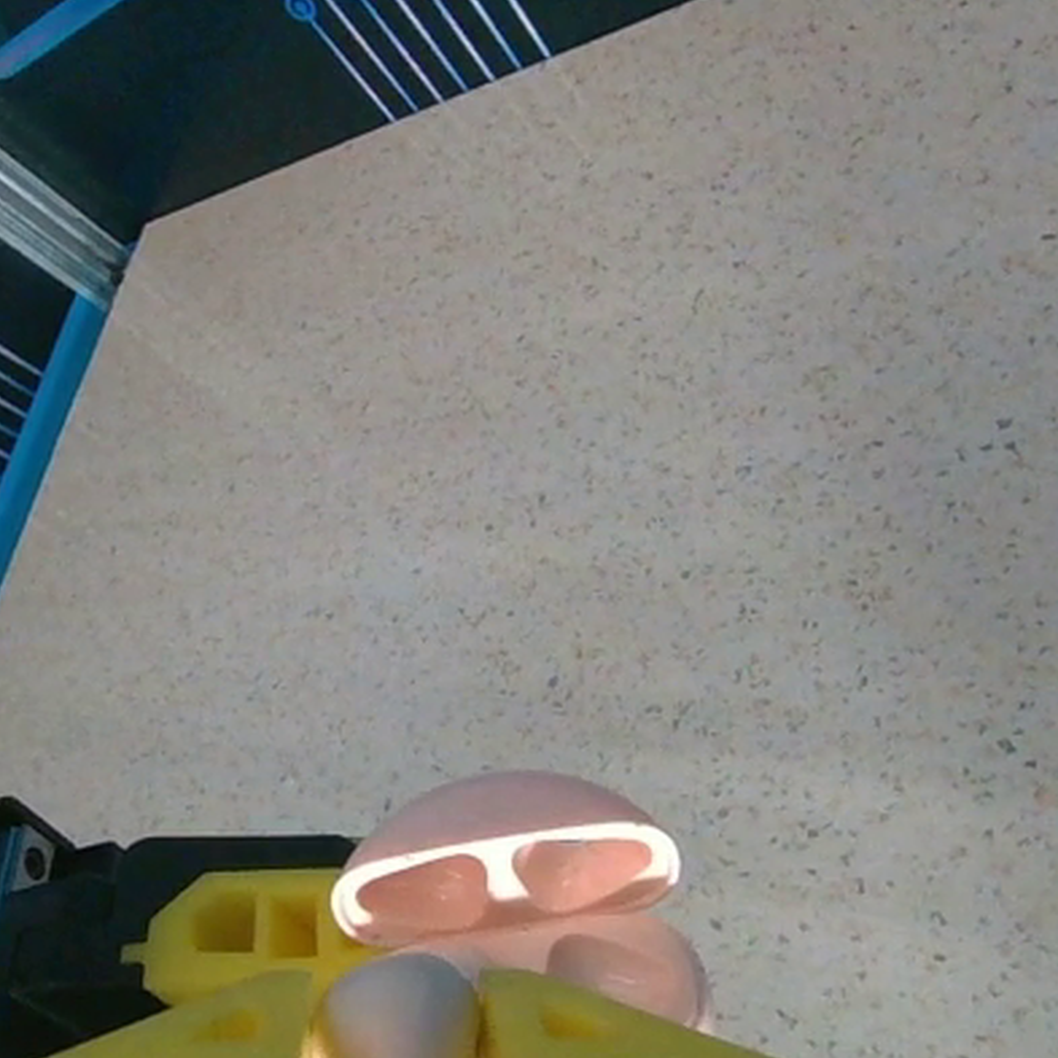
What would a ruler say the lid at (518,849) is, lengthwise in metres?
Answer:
0.042
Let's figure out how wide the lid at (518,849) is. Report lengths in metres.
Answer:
0.021
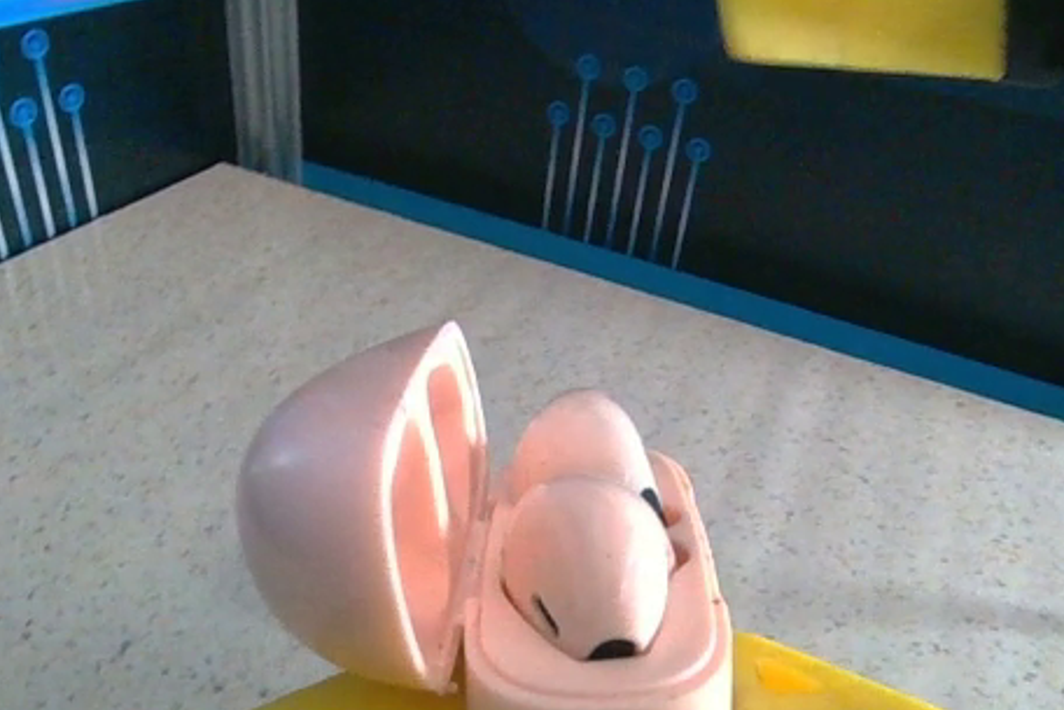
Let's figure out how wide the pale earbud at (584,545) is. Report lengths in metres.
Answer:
0.012
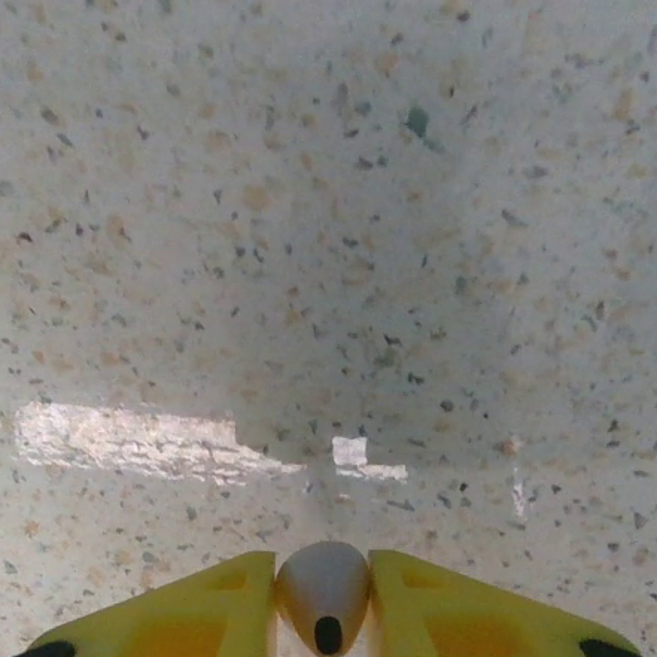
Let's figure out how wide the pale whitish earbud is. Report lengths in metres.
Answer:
0.014
